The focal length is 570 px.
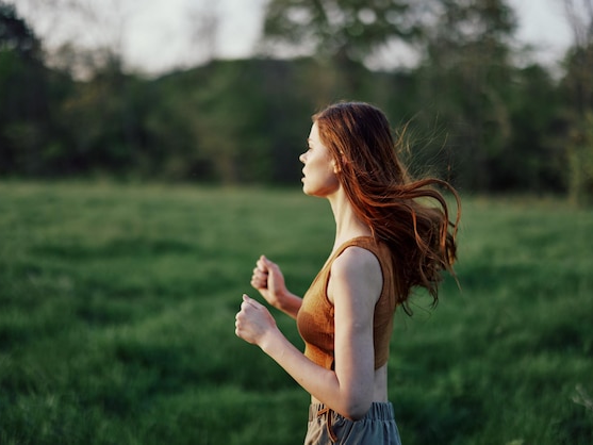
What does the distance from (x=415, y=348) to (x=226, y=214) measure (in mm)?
7555

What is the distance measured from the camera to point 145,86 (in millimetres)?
27543

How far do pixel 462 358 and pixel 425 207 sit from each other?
2.77 meters

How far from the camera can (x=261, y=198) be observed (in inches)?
665

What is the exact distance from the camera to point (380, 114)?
1930 millimetres

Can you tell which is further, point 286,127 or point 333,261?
point 286,127

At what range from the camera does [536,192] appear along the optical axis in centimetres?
2322

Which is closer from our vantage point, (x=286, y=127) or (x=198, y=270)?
(x=198, y=270)

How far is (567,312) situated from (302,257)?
3.83 meters

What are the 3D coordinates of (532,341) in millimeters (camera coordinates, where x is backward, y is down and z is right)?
(-4622, 967, 1925)

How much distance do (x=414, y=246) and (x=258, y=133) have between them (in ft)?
105

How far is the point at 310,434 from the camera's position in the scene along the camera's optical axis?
77.1 inches

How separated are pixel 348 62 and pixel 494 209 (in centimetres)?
2212

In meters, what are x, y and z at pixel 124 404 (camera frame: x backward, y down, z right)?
(-3.52, 1.13, -1.07)

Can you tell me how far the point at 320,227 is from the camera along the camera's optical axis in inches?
432

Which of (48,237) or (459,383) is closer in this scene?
(459,383)

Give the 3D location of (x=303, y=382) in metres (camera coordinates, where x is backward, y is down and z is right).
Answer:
(-1.74, 0.49, 0.02)

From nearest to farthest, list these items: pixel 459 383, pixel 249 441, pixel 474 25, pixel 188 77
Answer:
pixel 249 441 → pixel 459 383 → pixel 474 25 → pixel 188 77

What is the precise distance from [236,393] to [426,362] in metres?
1.59

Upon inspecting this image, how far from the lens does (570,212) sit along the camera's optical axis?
12263 mm

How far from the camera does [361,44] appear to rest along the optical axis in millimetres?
33987

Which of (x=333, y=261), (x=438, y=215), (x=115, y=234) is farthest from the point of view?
(x=115, y=234)

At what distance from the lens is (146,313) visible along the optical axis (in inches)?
208
